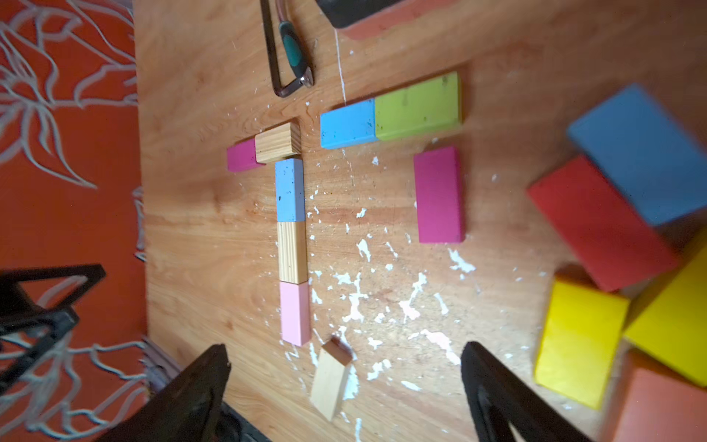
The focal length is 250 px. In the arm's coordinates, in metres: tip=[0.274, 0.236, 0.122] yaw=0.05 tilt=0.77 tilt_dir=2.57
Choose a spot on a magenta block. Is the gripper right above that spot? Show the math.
Magenta block: pixel (438, 183)
Going straight down, the gripper lands at: (442, 283)
Offset right in the picture ≈ 0.000 m
Offset up in the picture ≈ 0.068 m
Picture right, in the arm's axes = (cos(yaw), sin(yaw)) = (cos(0.05), sin(0.05)) = (0.999, 0.050)
Picture up, in the arm's axes = (-sin(yaw), cos(yaw)) = (-0.050, 0.999)
Move = offset right × picture right + offset up × picture up = 0.000 × (0.999, 0.050) + 0.068 × (-0.050, 0.999) = (-0.003, 0.068) m
Goal = tip + move = (0.274, 0.236) + (-0.003, 0.068) = (0.271, 0.304) m
Distance to move = √((-0.003)² + 0.068²) = 0.068 m
Lined up (within 0.02 m)? 0.068 ≥ 0.02, so no
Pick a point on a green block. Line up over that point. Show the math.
Green block: pixel (418, 109)
Going straight down, the gripper lands at: (442, 283)
Offset right in the picture ≈ -0.014 m
Offset up in the picture ≈ 0.118 m
Picture right, in the arm's axes = (cos(yaw), sin(yaw)) = (cos(0.05), sin(0.05)) = (0.999, 0.050)
Picture up, in the arm's axes = (-sin(yaw), cos(yaw)) = (-0.050, 0.999)
Move = offset right × picture right + offset up × picture up = -0.014 × (0.999, 0.050) + 0.118 × (-0.050, 0.999) = (-0.020, 0.117) m
Goal = tip + move = (0.274, 0.236) + (-0.020, 0.117) = (0.254, 0.353) m
Distance to move = √((-0.020)² + 0.117²) = 0.119 m
Lined up already (within 0.02 m)? 0.119 ≥ 0.02, so no
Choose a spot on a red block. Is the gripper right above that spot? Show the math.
Red block: pixel (622, 252)
Going straight down, the gripper lands at: (442, 283)
Offset right in the picture ≈ 0.089 m
Offset up in the picture ≈ 0.034 m
Picture right, in the arm's axes = (cos(yaw), sin(yaw)) = (cos(0.05), sin(0.05)) = (0.999, 0.050)
Picture up, in the arm's axes = (-sin(yaw), cos(yaw)) = (-0.050, 0.999)
Move = offset right × picture right + offset up × picture up = 0.089 × (0.999, 0.050) + 0.034 × (-0.050, 0.999) = (0.087, 0.038) m
Goal = tip + move = (0.274, 0.236) + (0.087, 0.038) = (0.361, 0.274) m
Distance to move = √(0.087² + 0.038²) = 0.095 m
Lined up (within 0.02 m)? 0.095 ≥ 0.02, so no
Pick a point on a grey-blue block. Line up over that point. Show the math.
Grey-blue block: pixel (347, 123)
Going straight down, the gripper lands at: (442, 283)
Offset right in the picture ≈ -0.077 m
Offset up in the picture ≈ 0.119 m
Picture right, in the arm's axes = (cos(yaw), sin(yaw)) = (cos(0.05), sin(0.05)) = (0.999, 0.050)
Picture up, in the arm's axes = (-sin(yaw), cos(yaw)) = (-0.050, 0.999)
Move = offset right × picture right + offset up × picture up = -0.077 × (0.999, 0.050) + 0.119 × (-0.050, 0.999) = (-0.083, 0.115) m
Goal = tip + move = (0.274, 0.236) + (-0.083, 0.115) = (0.191, 0.351) m
Distance to move = √((-0.083)² + 0.115²) = 0.142 m
Lined up already (within 0.02 m)? 0.142 ≥ 0.02, so no
